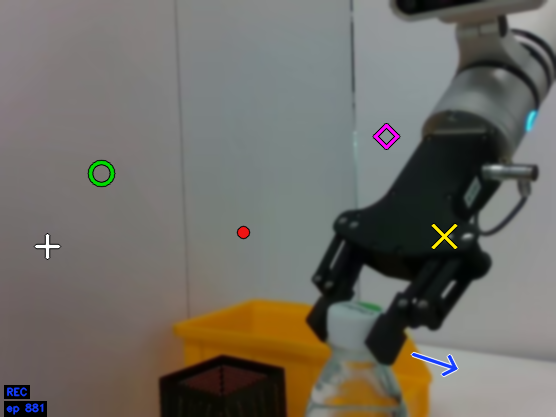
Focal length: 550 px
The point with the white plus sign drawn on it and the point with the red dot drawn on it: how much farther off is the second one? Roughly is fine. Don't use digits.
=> Nine inches
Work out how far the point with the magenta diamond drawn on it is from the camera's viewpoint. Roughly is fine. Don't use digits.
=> Thirty-six inches
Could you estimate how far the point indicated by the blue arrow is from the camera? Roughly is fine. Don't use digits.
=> Thirty inches
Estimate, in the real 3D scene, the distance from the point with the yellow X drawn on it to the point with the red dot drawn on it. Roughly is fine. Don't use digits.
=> Seventeen inches
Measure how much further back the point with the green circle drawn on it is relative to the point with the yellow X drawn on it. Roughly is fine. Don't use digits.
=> Nine inches
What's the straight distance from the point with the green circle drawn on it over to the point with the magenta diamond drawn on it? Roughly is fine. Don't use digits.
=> Twenty-one inches
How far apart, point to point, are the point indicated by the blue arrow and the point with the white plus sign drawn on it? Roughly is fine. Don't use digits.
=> Twenty-two inches
